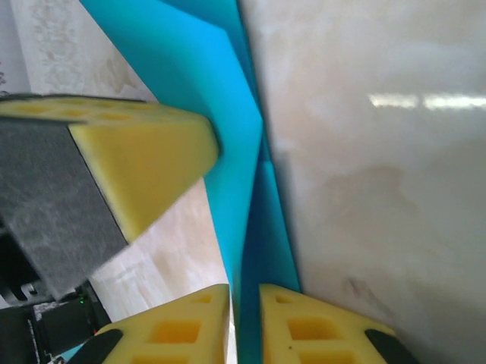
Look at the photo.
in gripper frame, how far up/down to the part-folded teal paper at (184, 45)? up: 3 in
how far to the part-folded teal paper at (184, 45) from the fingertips about 3 in
